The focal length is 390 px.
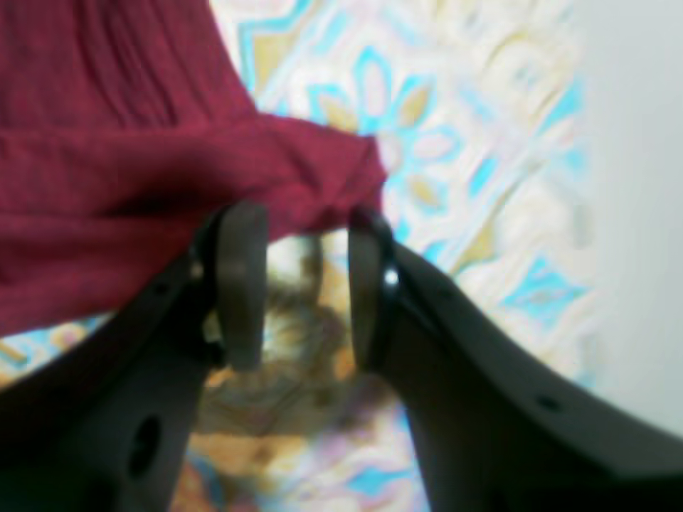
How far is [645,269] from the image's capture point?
18.3 centimetres

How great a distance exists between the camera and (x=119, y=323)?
69mm

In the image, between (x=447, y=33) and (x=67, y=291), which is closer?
(x=67, y=291)

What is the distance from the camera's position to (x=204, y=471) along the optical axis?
146 millimetres

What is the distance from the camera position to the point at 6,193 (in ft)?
0.389

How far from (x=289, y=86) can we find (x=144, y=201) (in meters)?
0.065

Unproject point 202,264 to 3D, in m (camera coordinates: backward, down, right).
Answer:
(-0.084, 0.002, -0.031)

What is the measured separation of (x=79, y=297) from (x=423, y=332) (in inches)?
4.54

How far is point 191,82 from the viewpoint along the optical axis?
130 millimetres

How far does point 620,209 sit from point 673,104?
5.1 cm

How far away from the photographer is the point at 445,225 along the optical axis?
15.8 cm

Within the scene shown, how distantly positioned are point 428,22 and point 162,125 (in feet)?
0.344

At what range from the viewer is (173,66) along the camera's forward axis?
12.8 centimetres

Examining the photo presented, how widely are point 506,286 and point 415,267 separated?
9.4cm

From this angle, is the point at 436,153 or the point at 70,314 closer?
the point at 70,314

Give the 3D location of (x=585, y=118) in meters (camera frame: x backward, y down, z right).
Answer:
(-0.169, -0.056, 0.098)

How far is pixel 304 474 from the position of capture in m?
0.155

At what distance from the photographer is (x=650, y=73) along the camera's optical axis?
0.175m

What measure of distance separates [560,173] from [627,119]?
1.51 inches

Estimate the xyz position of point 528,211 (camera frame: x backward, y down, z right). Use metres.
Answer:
(-0.166, -0.018, 0.075)

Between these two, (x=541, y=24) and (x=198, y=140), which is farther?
(x=541, y=24)
